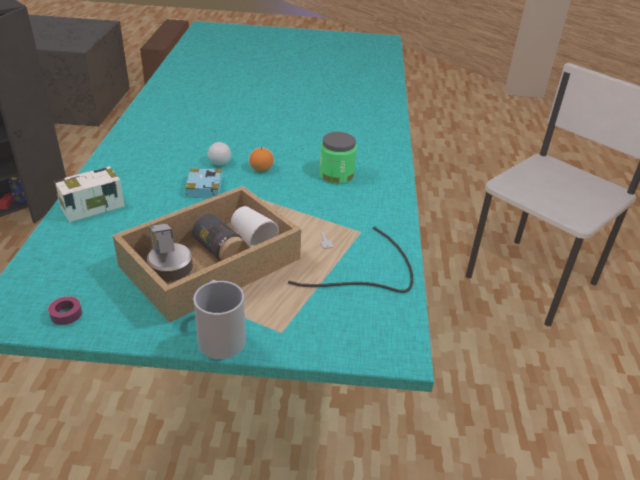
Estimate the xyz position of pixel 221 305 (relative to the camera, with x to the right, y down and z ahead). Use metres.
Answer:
(-0.171, 0.113, 1.067)

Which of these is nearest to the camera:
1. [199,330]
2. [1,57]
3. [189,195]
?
[199,330]

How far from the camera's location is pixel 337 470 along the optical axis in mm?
1874

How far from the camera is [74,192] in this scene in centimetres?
129.5

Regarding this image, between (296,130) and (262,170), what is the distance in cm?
25.9

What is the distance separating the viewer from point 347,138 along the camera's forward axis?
1473 mm

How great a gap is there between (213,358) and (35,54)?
6.860 feet

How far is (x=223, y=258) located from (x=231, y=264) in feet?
0.230

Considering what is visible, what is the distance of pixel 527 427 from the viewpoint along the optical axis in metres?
2.033

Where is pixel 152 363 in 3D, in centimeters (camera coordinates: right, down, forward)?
(-28.3, 20.9, 104.3)

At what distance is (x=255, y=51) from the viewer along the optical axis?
219.3 cm

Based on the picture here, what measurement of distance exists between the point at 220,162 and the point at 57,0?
15.942ft

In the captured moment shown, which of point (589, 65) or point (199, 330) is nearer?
point (199, 330)

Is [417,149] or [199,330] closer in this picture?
[199,330]

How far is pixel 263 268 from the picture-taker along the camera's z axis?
1.196 metres

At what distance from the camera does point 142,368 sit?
215.8 centimetres

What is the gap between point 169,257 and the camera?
118.4 centimetres
